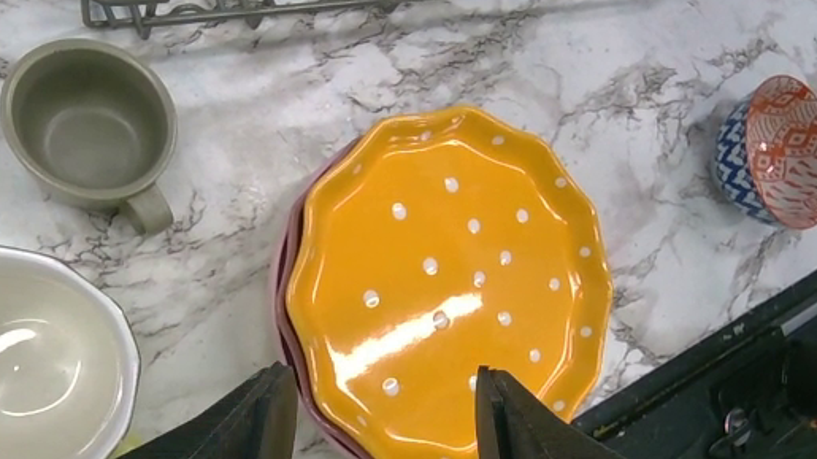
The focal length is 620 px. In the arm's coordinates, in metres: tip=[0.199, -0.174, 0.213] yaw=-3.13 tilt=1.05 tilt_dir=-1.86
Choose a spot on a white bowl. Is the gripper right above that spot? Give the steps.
White bowl: at (18, 356)
Where the gripper would land: (227, 377)
Offset right in the picture ≈ -0.095 m
Offset up in the picture ≈ 0.010 m
Picture right, in the arm's axes = (cos(yaw), sin(yaw)) = (cos(-3.13), sin(-3.13)) = (-1.000, -0.012)
Picture up, in the arm's axes = (-sin(yaw), cos(yaw)) = (0.012, -1.000)
Move = offset right × picture right + offset up × picture up = -0.095 × (-1.000, -0.012) + 0.010 × (0.012, -1.000) = (0.095, -0.009) m
New position = tip + move = (0.199, -0.174) + (0.095, -0.009) = (0.294, -0.183) m
Distance to move = √(0.095² + (-0.009)²) = 0.095 m
Lined up (within 0.02 m)? 0.095 ≥ 0.02, so no
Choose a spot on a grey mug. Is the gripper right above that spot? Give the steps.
Grey mug: at (84, 110)
Where the gripper would land: (227, 377)
Offset right in the picture ≈ -0.073 m
Offset up in the picture ≈ 0.127 m
Picture right, in the arm's axes = (cos(yaw), sin(yaw)) = (cos(-3.13), sin(-3.13)) = (-1.000, -0.012)
Picture up, in the arm's axes = (-sin(yaw), cos(yaw)) = (0.012, -1.000)
Move = offset right × picture right + offset up × picture up = -0.073 × (-1.000, -0.012) + 0.127 × (0.012, -1.000) = (0.075, -0.126) m
New position = tip + move = (0.199, -0.174) + (0.075, -0.126) = (0.274, -0.300) m
Distance to move = √(0.075² + (-0.126)²) = 0.147 m
Lined up (within 0.02 m)? 0.147 ≥ 0.02, so no
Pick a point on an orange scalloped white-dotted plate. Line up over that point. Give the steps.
Orange scalloped white-dotted plate: at (451, 258)
Where the gripper would land: (227, 377)
Offset right in the picture ≈ 0.107 m
Offset up in the picture ≈ 0.064 m
Picture right, in the arm's axes = (cos(yaw), sin(yaw)) = (cos(-3.13), sin(-3.13)) = (-1.000, -0.012)
Picture up, in the arm's axes = (-sin(yaw), cos(yaw)) = (0.012, -1.000)
Move = offset right × picture right + offset up × picture up = 0.107 × (-1.000, -0.012) + 0.064 × (0.012, -1.000) = (-0.106, -0.065) m
New position = tip + move = (0.199, -0.174) + (-0.106, -0.065) = (0.093, -0.239) m
Distance to move = √((-0.106)² + (-0.065)²) = 0.124 m
Lined up before moving (within 0.02 m)? 0.124 ≥ 0.02, so no
